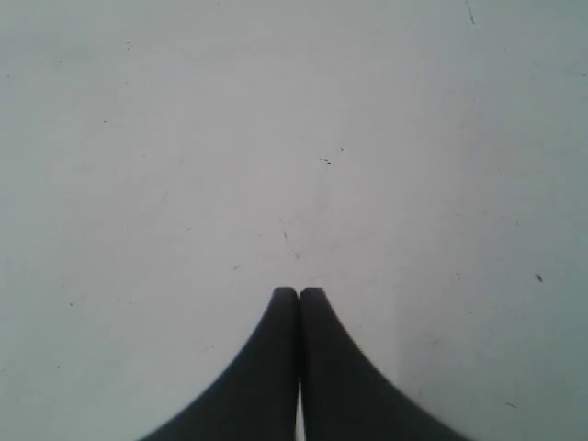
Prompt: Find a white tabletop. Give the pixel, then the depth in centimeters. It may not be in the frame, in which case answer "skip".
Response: x=185, y=138, 33.7 cm

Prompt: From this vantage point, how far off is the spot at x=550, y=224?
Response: 26.1 cm

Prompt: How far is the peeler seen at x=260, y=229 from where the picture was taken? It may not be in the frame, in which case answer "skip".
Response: skip

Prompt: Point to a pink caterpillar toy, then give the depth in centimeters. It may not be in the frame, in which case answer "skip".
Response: skip

